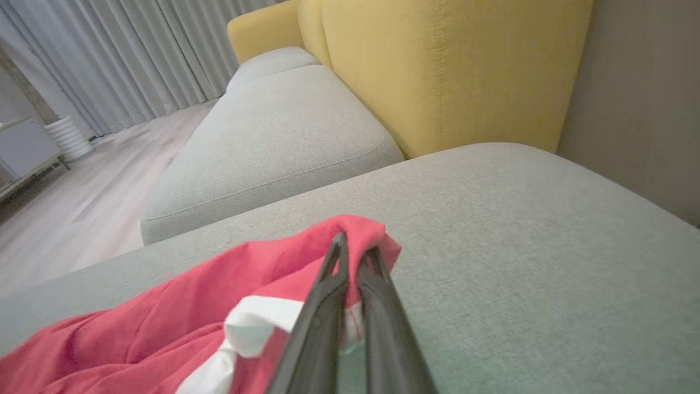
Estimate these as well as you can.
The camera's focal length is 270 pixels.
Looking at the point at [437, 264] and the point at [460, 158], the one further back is the point at [460, 158].
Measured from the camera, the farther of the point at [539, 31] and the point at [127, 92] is the point at [127, 92].
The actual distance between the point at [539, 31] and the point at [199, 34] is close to 3.459m.
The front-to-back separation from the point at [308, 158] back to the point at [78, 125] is 2.318m.
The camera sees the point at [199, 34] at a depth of 2.782m.
